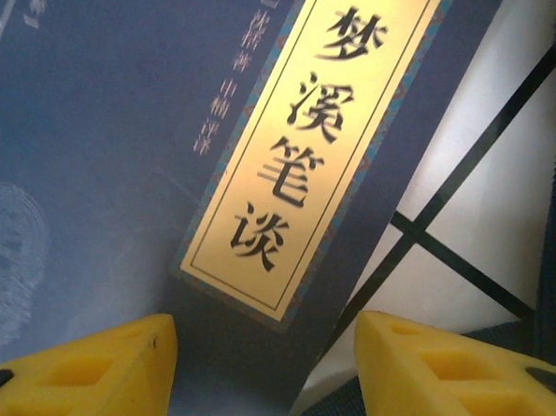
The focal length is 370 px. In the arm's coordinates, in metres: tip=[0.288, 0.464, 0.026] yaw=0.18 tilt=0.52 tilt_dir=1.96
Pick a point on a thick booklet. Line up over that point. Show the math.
Thick booklet: pixel (192, 143)
Where the gripper would land: (267, 325)
Error right in the image ≈ -0.019 m
Error up in the image ≈ 0.049 m
Image right, in the arm's axes = (cos(yaw), sin(yaw)) = (cos(0.18), sin(0.18)) = (0.984, 0.179)
Image up, in the arm's axes = (-sin(yaw), cos(yaw)) = (-0.179, 0.984)
Move = error right × image right + error up × image up = -0.019 × (0.984, 0.179) + 0.049 × (-0.179, 0.984) = (-0.027, 0.045) m
Target = tip + move = (0.288, 0.464) + (-0.027, 0.045) = (0.261, 0.509) m
Distance to move = √((-0.027)² + 0.045²) = 0.052 m
Lined up before the move (within 0.02 m)? 0.052 ≥ 0.02, so no
